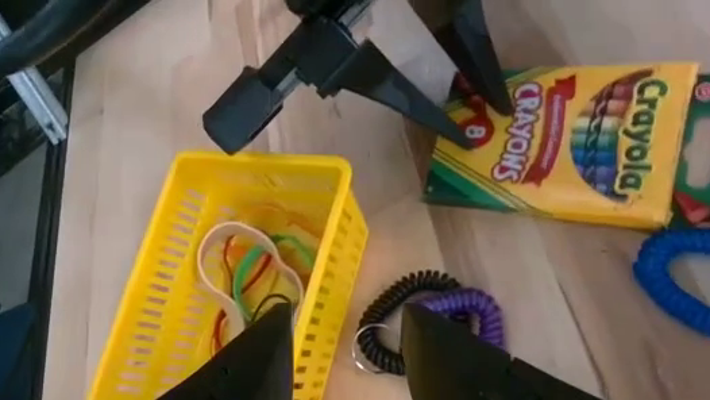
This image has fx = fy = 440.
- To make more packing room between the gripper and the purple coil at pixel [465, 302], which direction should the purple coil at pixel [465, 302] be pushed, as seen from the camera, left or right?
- right
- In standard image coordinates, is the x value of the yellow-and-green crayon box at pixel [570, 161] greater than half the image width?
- yes
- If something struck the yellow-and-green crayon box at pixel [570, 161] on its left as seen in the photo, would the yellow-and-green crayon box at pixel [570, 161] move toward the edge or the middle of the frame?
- the edge
